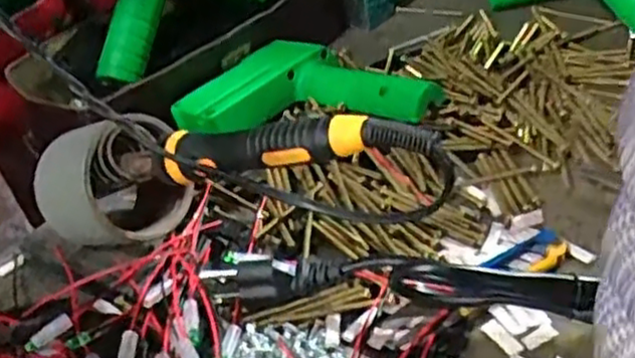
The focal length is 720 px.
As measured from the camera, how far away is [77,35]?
0.54 meters

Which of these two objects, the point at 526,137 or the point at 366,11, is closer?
the point at 526,137

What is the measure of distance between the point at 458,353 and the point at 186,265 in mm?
141

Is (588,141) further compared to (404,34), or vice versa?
(404,34)

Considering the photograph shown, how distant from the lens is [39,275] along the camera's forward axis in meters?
0.41

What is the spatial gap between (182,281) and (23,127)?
0.23 metres

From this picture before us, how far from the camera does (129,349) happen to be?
1.047 ft

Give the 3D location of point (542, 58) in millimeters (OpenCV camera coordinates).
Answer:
(151, -81, 481)

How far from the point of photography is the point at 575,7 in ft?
1.79

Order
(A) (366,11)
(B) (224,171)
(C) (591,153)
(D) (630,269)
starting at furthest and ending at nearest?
1. (A) (366,11)
2. (C) (591,153)
3. (B) (224,171)
4. (D) (630,269)

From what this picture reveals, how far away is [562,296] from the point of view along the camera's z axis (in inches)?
12.29

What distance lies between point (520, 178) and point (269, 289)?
0.521 feet

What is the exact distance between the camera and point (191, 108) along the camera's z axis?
0.46 metres

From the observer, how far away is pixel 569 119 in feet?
1.44

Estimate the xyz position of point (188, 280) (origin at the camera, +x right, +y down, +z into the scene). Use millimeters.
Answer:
(-65, 51, 361)

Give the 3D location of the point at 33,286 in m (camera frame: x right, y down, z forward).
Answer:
(-0.161, 0.061, 0.409)

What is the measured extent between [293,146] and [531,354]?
0.14 m

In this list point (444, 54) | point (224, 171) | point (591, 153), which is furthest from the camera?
point (444, 54)

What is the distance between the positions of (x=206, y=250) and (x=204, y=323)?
2.36 inches

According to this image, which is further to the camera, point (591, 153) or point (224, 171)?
point (591, 153)

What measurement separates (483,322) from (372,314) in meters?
0.05

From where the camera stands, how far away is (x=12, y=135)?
51.8 cm

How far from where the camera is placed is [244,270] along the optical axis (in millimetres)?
348
